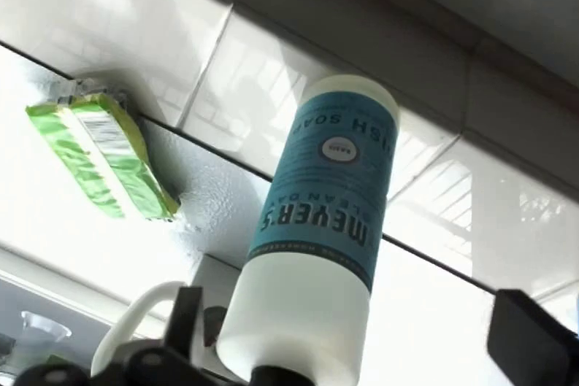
When handing tools across in bottom-to-top image order, which of the bottle at [295, 322] or the green packet at [87, 128] passes over first? Answer: the bottle
Suppose an object were set at the exact midpoint of the bottle at [295, 322] and the green packet at [87, 128]. Would it show up right of the bottle at [295, 322] in the image? Answer: no
To get the green packet at [87, 128] sliding away from the bottle at [295, 322], which side of it do I hit, right or left, camera view? Answer: right
Suppose someone insists the bottle at [295, 322] is not closer to the camera than the green packet at [87, 128]. Are they right or wrong? Answer: wrong
